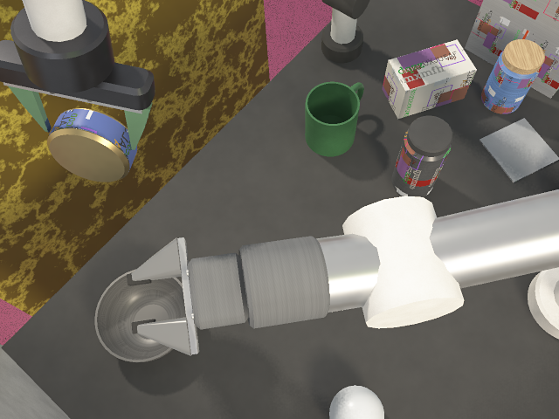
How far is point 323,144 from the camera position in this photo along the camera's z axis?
828mm

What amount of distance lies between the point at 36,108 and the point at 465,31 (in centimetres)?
75.3

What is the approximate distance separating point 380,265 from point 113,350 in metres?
0.424

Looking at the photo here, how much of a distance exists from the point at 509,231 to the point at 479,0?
1.878 metres

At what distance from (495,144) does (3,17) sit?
0.812 m

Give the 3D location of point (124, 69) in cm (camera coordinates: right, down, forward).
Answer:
(-13.5, -12.2, 46.7)

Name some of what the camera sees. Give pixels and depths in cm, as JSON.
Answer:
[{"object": "can", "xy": [92, 145], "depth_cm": 52.8}, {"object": "jar", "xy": [422, 156], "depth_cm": 71.3}, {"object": "box", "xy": [428, 78], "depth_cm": 82.6}, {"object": "bowl", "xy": [134, 308], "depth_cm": 75.5}]

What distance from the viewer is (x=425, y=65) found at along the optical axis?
838mm

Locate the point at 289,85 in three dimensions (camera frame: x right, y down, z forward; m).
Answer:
(0.017, -0.214, 0.922)

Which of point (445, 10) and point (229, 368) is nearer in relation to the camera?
point (229, 368)

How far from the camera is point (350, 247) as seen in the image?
431 mm

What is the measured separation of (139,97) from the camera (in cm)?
46.1

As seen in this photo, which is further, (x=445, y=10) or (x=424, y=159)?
(x=445, y=10)

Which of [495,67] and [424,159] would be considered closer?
[424,159]

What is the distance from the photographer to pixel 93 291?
773 mm

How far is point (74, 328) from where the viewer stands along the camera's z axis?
75.0cm

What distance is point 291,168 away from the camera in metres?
0.850

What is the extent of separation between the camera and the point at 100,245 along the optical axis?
148.7 centimetres
